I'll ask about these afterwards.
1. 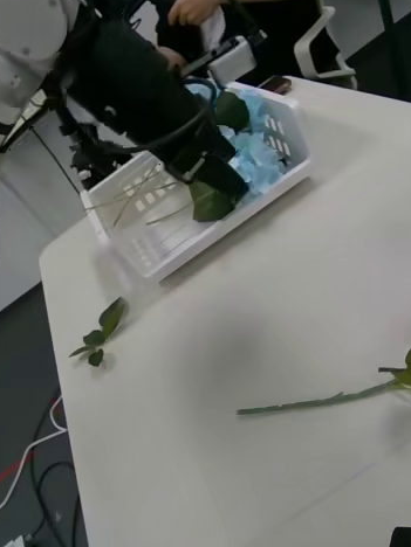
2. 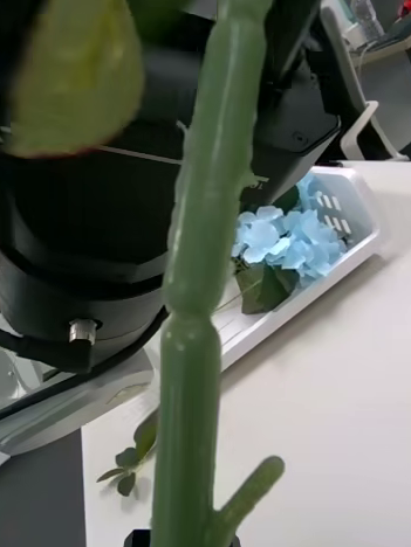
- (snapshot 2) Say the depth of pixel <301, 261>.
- The camera is 60.8 centimeters from pixel <301, 261>.
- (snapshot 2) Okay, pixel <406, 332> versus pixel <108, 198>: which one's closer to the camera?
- Pixel <108, 198>, by the look of it.
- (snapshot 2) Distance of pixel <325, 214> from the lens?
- Its depth is about 73.5 centimeters.
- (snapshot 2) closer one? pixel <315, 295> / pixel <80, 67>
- Pretty sure it's pixel <80, 67>.
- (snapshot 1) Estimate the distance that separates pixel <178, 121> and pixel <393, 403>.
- About 34.1 centimeters, straight-line.
